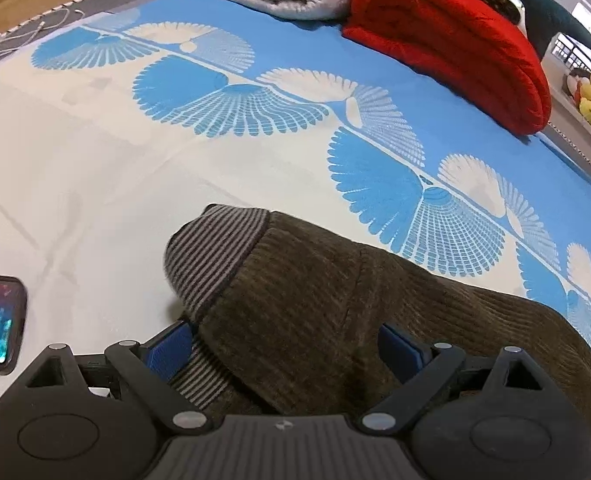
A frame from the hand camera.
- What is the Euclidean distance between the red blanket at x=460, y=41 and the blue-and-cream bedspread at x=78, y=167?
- 0.760 m
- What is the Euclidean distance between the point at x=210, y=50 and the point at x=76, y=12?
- 0.441 m
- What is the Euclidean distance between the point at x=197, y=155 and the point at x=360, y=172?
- 0.184 m
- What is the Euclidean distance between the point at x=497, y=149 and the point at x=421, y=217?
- 0.385 m
